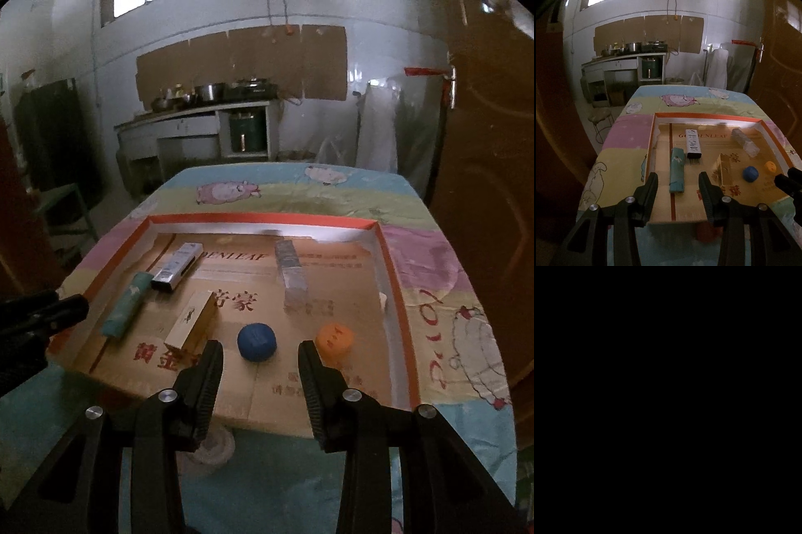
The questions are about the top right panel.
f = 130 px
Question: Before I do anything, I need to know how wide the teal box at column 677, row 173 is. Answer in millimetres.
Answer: Close to 22 millimetres.

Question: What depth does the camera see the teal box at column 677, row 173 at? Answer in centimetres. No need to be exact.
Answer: It's about 19 centimetres away.

